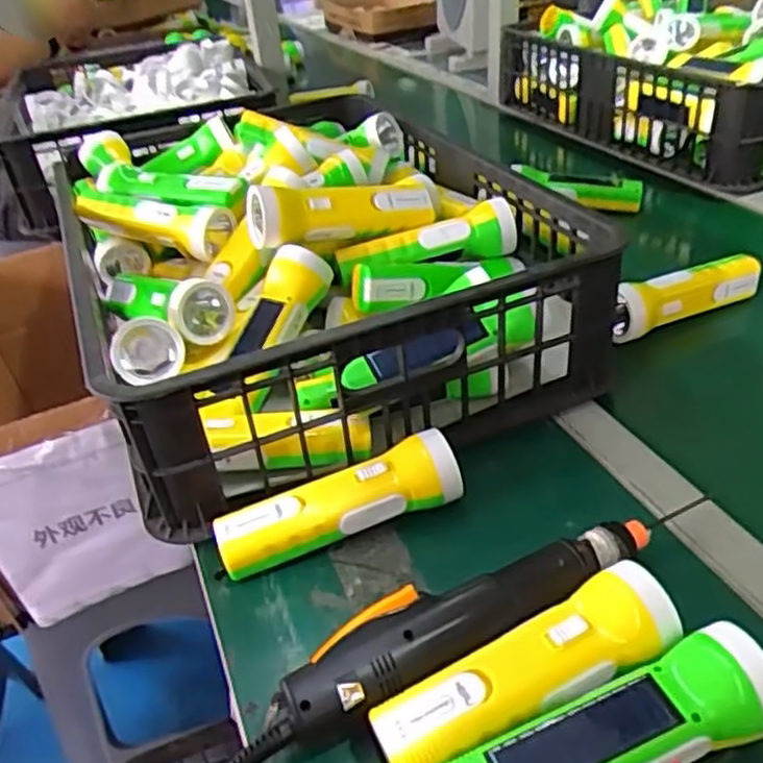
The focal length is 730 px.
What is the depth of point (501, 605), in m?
0.41
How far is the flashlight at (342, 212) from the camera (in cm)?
67.0
